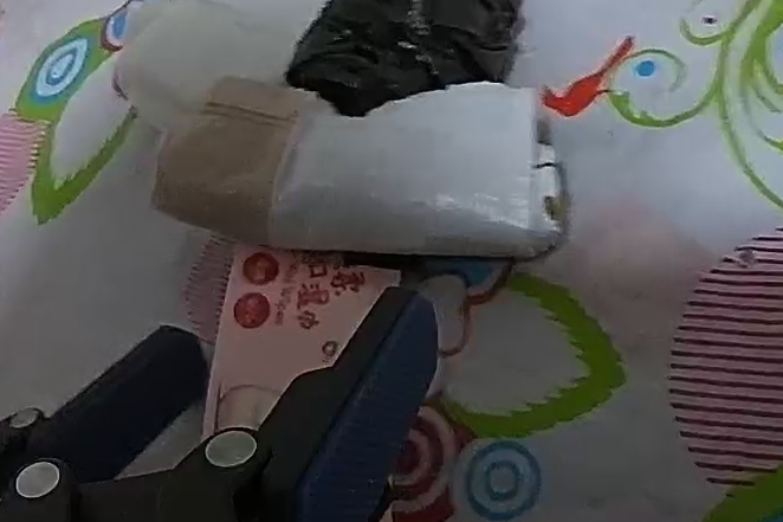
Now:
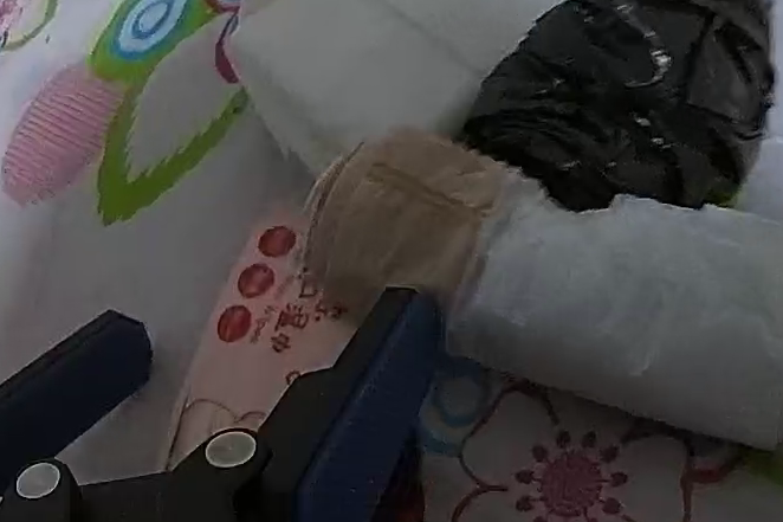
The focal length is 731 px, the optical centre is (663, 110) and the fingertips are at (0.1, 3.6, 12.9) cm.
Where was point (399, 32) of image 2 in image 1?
[240, 26]
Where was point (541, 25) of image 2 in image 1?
out of view
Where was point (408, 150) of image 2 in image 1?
[231, 90]
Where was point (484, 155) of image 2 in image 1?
[294, 87]
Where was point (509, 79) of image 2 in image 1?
[314, 37]
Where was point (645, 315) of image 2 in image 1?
[409, 165]
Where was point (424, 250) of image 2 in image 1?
[247, 155]
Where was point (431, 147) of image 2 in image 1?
[248, 85]
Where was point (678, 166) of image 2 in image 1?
[433, 71]
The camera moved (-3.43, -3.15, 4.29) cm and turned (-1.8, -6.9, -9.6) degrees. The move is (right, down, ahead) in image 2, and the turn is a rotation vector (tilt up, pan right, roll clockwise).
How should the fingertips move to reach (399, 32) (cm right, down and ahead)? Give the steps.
Match in image 1: (240, 26)
Lens distortion: too large to triangulate
Estimated depth ≈ 14.9 cm
Right of the camera ≈ -5.7 cm
Down from the camera ≈ -1.7 cm
Offset = (right, down, depth) - fingertips = (-5.7, -1.7, 14.9) - (0.1, 3.6, 12.9) = (-5.8, -5.3, 2.0) cm
Between the fingers? no
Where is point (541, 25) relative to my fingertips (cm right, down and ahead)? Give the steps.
Match in image 1: out of view, so can't triangulate
Estimated depth ≈ 13.6 cm
Right of the camera = (x - centre x) · depth / focal length = (541 - 663) · 13.6 / 731 = -2.3 cm
Down from the camera = (y - centre y) · depth / focal length = (25 - 110) · 13.6 / 731 = -1.6 cm
Offset = (right, down, depth) - fingertips = (-2.3, -1.6, 13.6) - (0.1, 3.6, 12.9) = (-2.4, -5.2, 0.7) cm
Between the fingers? no
